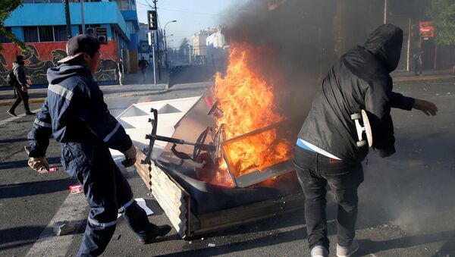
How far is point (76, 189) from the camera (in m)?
4.852
